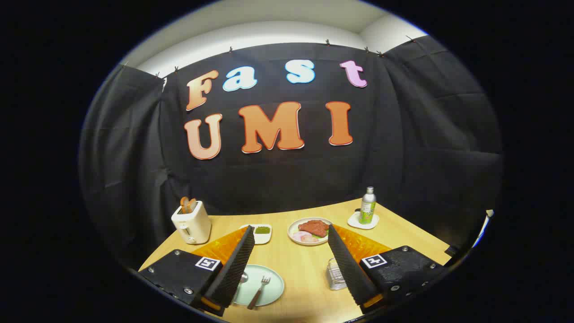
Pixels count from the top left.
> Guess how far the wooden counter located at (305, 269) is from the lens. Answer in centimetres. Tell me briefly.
Around 35.6 centimeters.
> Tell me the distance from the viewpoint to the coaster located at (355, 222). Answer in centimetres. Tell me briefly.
That's 57.1 centimeters.
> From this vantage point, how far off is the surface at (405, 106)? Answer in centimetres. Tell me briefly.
Roughly 74.4 centimeters from the viewpoint.
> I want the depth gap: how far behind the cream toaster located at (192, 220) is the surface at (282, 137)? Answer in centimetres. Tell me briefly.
Just about 38.0 centimeters.
